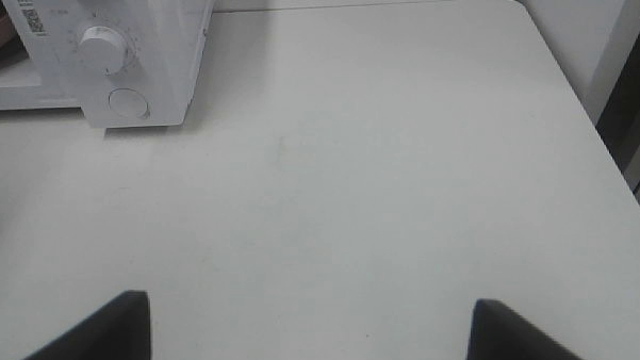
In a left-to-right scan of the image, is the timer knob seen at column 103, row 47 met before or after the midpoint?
before

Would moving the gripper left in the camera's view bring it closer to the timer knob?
yes

